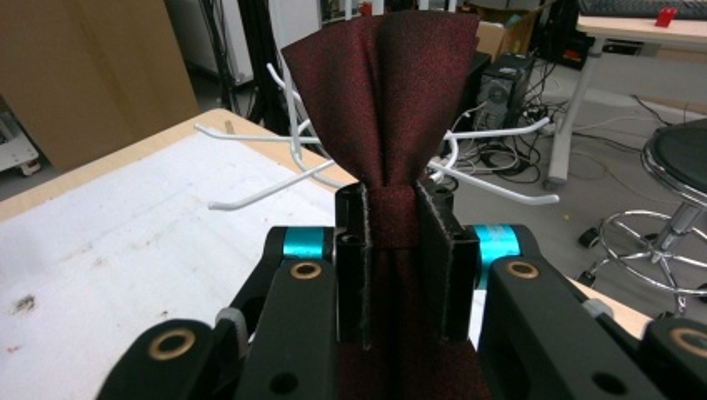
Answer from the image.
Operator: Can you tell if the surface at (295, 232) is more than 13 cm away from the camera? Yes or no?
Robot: No.
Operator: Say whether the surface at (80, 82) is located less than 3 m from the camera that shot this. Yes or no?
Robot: Yes.
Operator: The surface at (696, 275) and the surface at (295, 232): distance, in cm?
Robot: They're about 144.1 cm apart.
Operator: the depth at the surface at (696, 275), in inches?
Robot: Approximately 42.1 in.
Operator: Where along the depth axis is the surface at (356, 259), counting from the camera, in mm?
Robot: 78 mm, roughly.
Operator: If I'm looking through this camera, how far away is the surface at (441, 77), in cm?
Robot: Its depth is about 9.5 cm.
